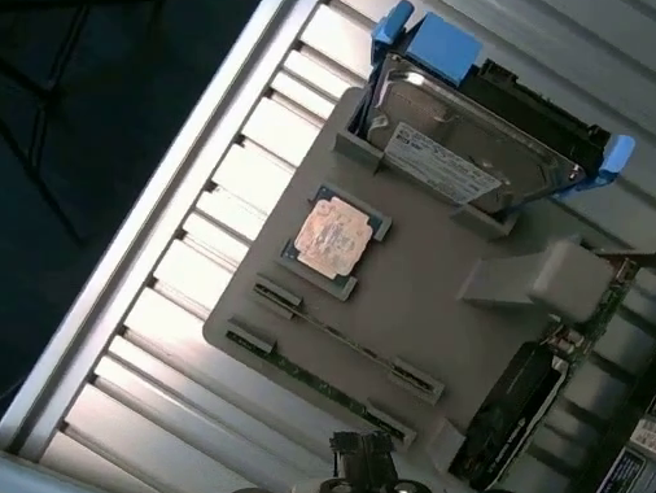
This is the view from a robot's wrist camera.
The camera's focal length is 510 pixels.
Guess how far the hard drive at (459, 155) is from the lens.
0.263 metres

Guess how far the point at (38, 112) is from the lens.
1.185 metres

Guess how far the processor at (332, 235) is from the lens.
0.344 metres

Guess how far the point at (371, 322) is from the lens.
0.353 metres

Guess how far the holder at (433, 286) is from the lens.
0.356 metres

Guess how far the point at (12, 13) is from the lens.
1.202 metres

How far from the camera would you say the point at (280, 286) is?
0.351 metres

